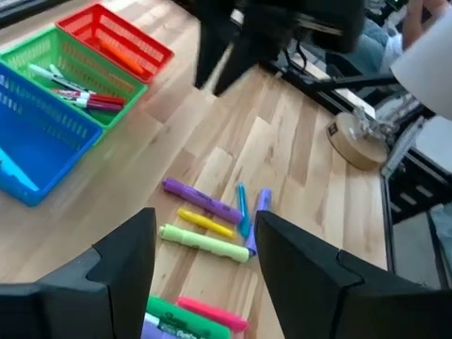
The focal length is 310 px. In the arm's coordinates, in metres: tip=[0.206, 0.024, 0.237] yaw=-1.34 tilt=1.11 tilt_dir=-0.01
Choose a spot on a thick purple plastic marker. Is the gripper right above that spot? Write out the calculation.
Thick purple plastic marker: pixel (226, 212)
Where the gripper would land: below the picture
Offset right in the picture ≈ 0.152 m
Offset up in the picture ≈ 0.174 m
Picture right, in the arm's axes = (cos(yaw), sin(yaw)) = (cos(-1.34), sin(-1.34)) = (0.229, -0.973)
Picture up, in the arm's axes = (-sin(yaw), cos(yaw)) = (0.973, 0.229)
Move = offset right × picture right + offset up × picture up = 0.152 × (0.229, -0.973) + 0.174 × (0.973, 0.229) = (0.204, -0.108) m
New position = tip + move = (0.206, 0.024) + (0.204, -0.108) = (0.410, -0.084) m
Length of the move = √(0.204² + (-0.108)²) = 0.231 m
Lined up (within 0.02 m)? 0.231 ≥ 0.02, so no
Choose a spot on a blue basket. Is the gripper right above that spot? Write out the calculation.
Blue basket: pixel (44, 135)
Where the gripper would land: below the picture
Offset right in the picture ≈ -0.099 m
Offset up in the picture ≈ 0.226 m
Picture right, in the arm's axes = (cos(yaw), sin(yaw)) = (cos(-1.34), sin(-1.34)) = (0.229, -0.973)
Picture up, in the arm's axes = (-sin(yaw), cos(yaw)) = (0.973, 0.229)
Move = offset right × picture right + offset up × picture up = -0.099 × (0.229, -0.973) + 0.226 × (0.973, 0.229) = (0.197, 0.148) m
New position = tip + move = (0.206, 0.024) + (0.197, 0.148) = (0.403, 0.172) m
Length of the move = √(0.197² + 0.148²) = 0.246 m
Lined up (within 0.02 m)? 0.246 ≥ 0.02, so no
